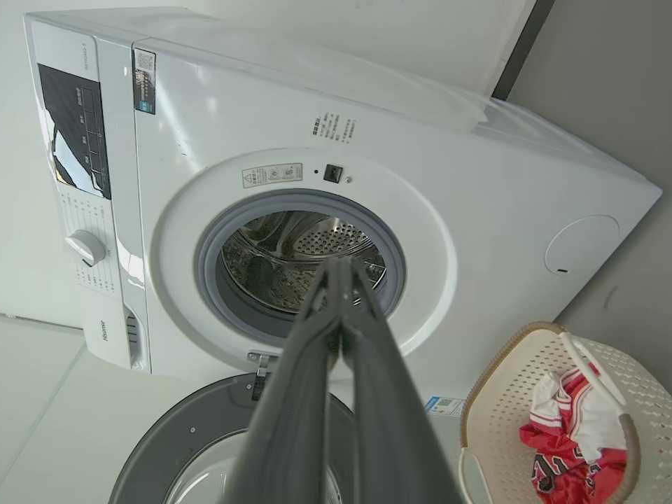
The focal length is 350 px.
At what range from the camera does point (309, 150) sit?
16.70 inches

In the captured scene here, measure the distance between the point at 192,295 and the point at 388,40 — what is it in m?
0.768

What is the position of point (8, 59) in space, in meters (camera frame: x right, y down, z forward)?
(-0.898, -0.529, 0.896)

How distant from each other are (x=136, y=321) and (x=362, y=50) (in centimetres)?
81.3

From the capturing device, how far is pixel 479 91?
0.938m

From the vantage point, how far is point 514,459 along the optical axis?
0.585 meters

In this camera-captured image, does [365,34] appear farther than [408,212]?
Yes

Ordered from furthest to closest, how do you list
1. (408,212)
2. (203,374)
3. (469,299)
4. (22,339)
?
(22,339) → (203,374) → (469,299) → (408,212)

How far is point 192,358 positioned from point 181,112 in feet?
1.503

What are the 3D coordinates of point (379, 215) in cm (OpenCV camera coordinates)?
(6.1, -5.3, 49.2)

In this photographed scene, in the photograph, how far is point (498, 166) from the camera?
1.417 feet

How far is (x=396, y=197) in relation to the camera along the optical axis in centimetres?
47.3

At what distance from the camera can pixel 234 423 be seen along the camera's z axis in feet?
1.978

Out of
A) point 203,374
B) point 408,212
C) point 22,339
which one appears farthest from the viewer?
point 22,339

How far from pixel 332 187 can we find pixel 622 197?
402mm

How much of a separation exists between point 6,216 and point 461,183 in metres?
1.557

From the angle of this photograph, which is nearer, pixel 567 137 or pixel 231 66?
pixel 231 66

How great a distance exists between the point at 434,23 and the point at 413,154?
63.1 cm

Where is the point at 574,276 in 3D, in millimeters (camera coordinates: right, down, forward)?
(381, 38, 548)

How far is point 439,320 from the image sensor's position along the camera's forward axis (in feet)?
1.952

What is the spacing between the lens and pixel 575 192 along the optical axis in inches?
18.05

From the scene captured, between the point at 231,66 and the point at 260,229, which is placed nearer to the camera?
the point at 231,66

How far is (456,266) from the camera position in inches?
20.67
